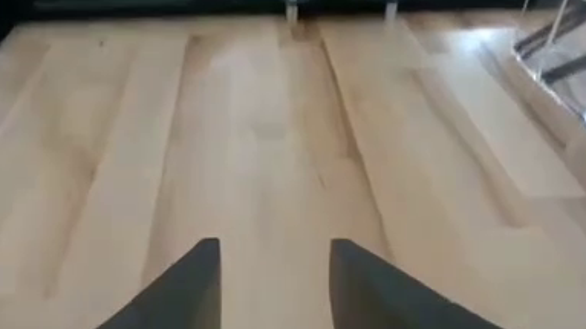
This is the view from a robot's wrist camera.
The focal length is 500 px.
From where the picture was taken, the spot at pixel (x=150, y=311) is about 68 mm away.
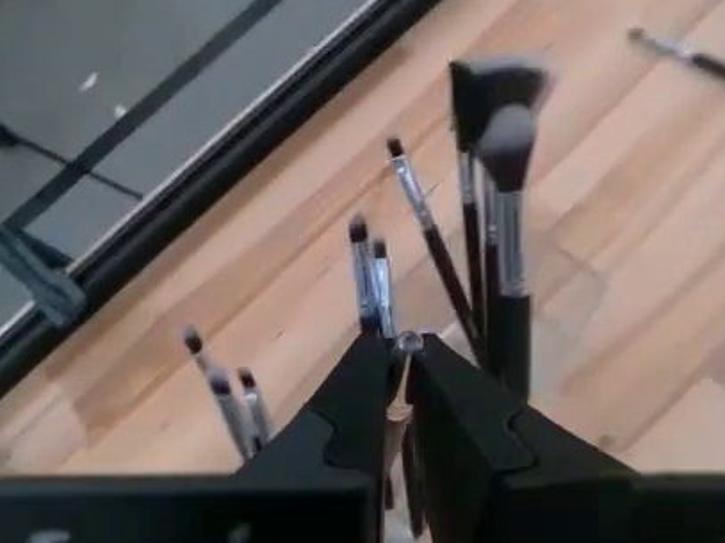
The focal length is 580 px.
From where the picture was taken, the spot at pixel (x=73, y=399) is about 326 mm away.
